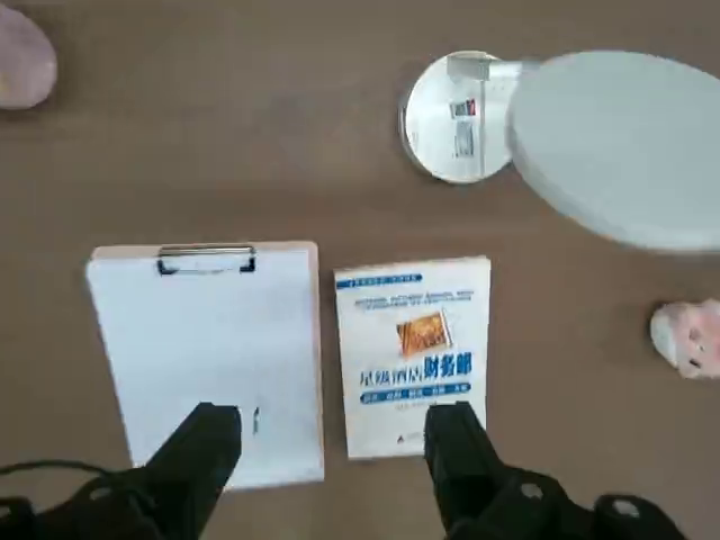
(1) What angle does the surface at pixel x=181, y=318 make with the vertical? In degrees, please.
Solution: ~89 deg
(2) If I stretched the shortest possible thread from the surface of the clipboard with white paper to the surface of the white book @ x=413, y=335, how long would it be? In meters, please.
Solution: ~0.02 metres
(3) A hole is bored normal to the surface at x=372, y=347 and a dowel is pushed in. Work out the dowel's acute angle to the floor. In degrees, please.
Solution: ~88 deg
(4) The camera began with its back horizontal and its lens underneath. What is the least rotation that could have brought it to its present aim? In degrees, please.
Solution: ~19 deg
